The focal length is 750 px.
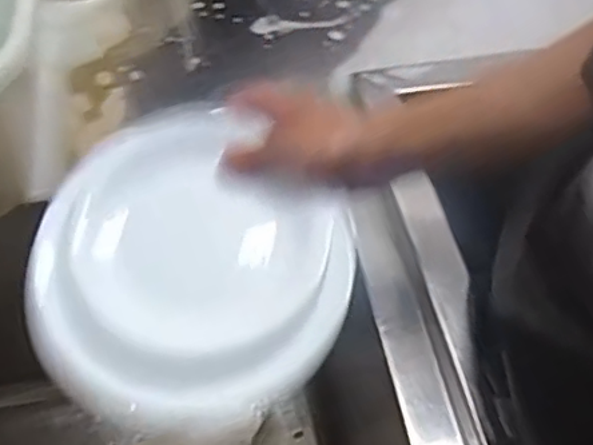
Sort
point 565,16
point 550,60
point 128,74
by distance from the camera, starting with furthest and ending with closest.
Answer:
point 565,16
point 128,74
point 550,60

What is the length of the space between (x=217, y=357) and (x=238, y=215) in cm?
11.0

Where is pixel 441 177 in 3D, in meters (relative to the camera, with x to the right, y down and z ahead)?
(0.109, -0.035, 0.569)

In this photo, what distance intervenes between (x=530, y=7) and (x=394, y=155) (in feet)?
1.377

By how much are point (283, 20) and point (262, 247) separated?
347 mm

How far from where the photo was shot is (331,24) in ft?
2.642

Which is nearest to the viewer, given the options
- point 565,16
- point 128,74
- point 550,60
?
point 550,60

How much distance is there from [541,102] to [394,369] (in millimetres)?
231

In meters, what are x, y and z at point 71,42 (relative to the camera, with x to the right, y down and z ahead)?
(-0.237, -0.190, 0.774)

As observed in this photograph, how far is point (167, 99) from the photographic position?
29.31 inches

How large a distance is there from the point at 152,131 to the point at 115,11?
28.0 cm

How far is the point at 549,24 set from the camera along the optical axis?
849mm

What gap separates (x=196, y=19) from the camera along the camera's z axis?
0.810m

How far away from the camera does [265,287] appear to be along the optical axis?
53.3cm

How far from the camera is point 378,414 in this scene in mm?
853

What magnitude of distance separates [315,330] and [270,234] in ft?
0.255

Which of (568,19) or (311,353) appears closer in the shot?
(311,353)

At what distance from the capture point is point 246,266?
541 millimetres

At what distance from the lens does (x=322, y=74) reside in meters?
0.775

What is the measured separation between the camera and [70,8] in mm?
790

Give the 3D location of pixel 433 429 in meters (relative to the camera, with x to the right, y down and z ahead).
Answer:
(0.104, 0.157, 0.588)
